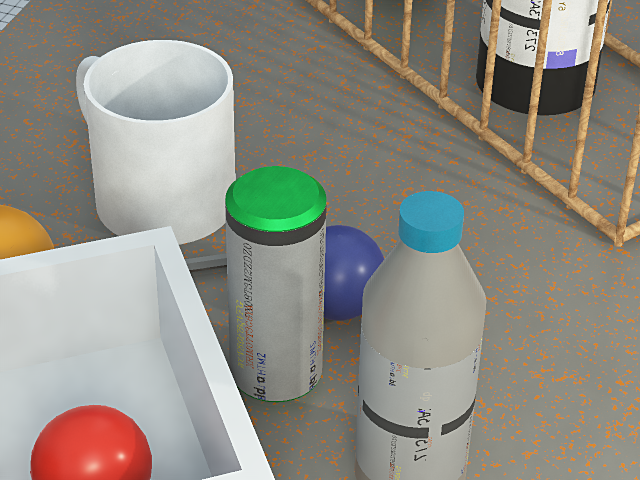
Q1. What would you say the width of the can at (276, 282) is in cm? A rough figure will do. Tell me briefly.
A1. Somewhere near 5 centimetres.

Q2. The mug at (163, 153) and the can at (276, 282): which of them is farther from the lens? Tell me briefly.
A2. The mug, I'd say.

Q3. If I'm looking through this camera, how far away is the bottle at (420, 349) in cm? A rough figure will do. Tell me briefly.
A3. Looks like 72 centimetres.

